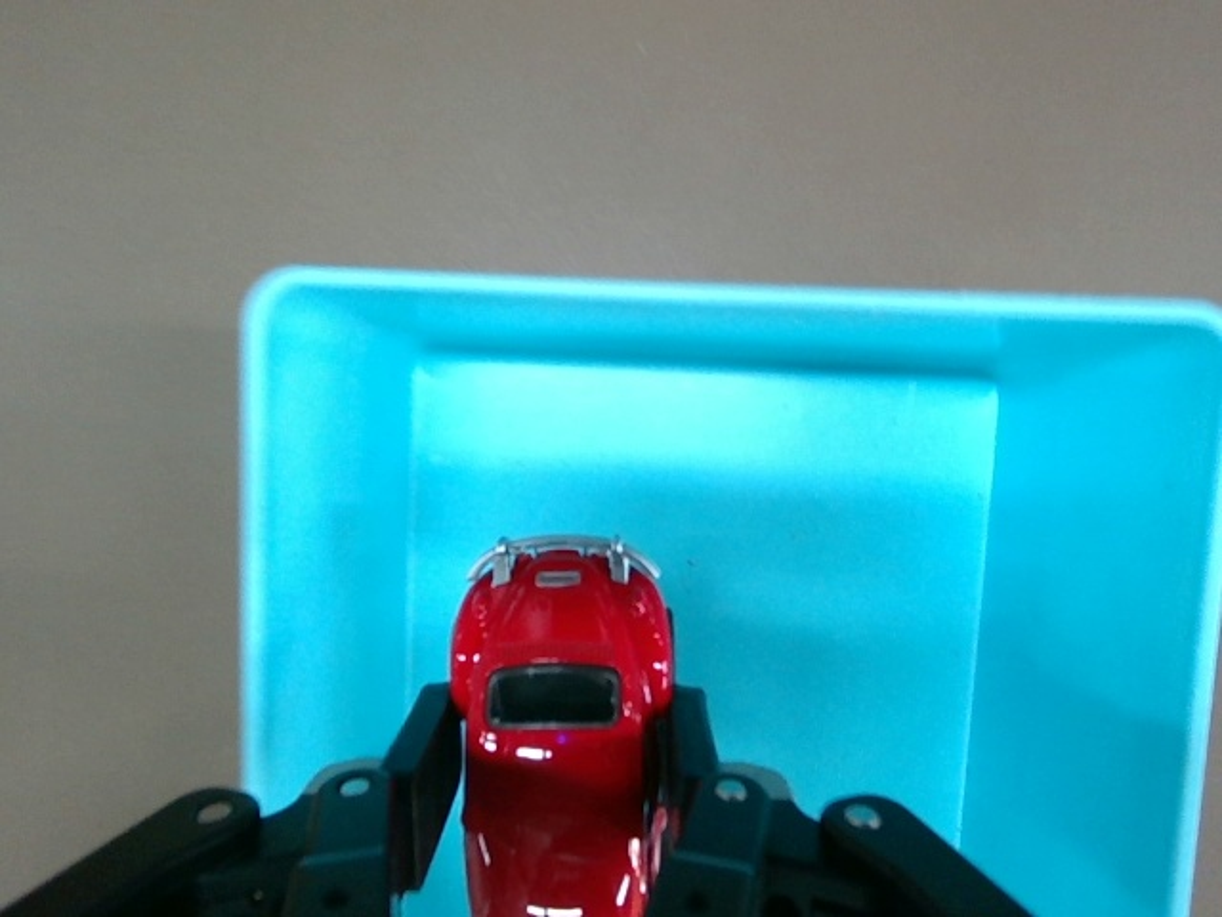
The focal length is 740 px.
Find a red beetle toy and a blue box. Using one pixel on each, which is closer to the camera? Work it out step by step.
Red beetle toy: pixel (562, 663), depth: about 13.3 cm
Blue box: pixel (923, 511), depth: about 27.7 cm
Compare the depths: 13.3 < 27.7
Closer: red beetle toy
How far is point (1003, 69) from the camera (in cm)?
26.7
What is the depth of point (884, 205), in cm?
27.1
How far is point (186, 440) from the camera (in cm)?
28.6
